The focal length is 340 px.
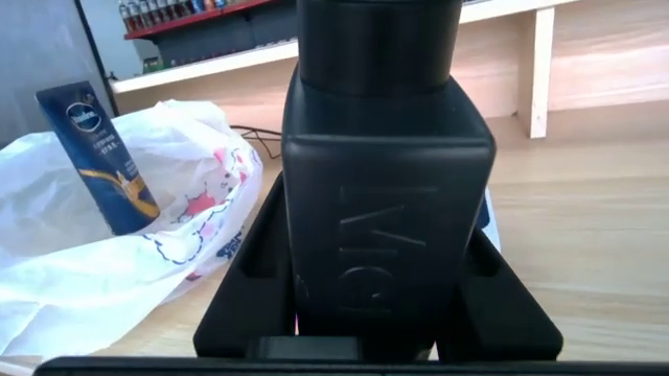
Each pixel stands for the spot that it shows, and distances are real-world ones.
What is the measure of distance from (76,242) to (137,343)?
20.6cm

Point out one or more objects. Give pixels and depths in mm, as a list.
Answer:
- tube (99, 157): 366 mm
- bottle (387, 209): 62 mm
- bag (157, 240): 305 mm

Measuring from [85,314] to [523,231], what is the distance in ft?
1.206

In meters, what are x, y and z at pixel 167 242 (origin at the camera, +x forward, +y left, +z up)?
(0.306, 0.145, -0.046)

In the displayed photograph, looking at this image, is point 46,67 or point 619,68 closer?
point 619,68

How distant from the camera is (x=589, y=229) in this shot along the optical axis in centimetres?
28.9

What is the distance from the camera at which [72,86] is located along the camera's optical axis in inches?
14.40

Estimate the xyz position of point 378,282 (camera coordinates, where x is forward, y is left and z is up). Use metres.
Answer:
(0.073, -0.009, -0.019)

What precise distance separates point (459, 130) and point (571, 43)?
1.692 feet

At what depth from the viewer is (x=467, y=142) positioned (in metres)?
0.056

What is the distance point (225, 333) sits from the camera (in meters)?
0.068

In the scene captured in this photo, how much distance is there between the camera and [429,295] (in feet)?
0.248

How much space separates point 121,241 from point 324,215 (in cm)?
30.8

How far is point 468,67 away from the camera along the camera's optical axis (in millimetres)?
519

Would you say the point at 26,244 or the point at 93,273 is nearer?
the point at 93,273

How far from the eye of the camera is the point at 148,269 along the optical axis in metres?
0.300

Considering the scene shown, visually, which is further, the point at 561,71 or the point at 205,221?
the point at 561,71

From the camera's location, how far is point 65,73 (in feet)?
2.003
